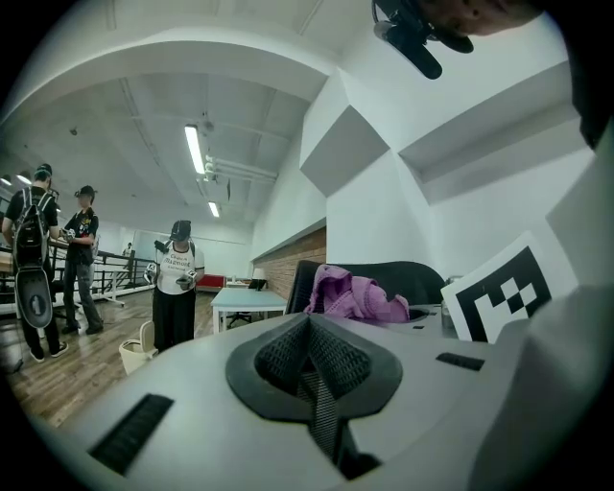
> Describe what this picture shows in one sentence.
A fisheye view from a gripper shows a bright room with white walls, tables, a black-and-white marker and several people standing on the left.
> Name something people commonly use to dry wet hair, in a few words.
A towel
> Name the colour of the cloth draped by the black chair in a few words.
Purple
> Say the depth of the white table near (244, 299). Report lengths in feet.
4.9 ft
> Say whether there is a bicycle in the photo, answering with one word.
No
